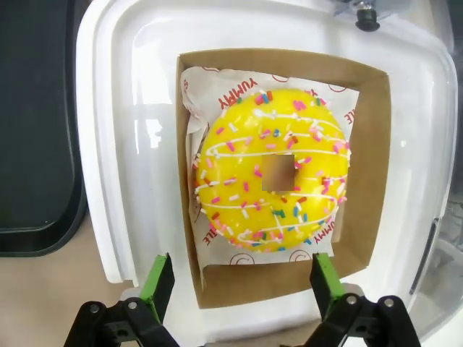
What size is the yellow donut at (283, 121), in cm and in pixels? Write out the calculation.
Actual size ≈ 8.7 cm
Edges: (264, 251), (280, 90)
Apparent size = √((280 - 264)² + (251 - 90)²) = 162 px
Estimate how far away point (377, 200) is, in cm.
16.0
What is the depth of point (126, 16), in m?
0.11
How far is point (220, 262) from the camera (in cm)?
17.3
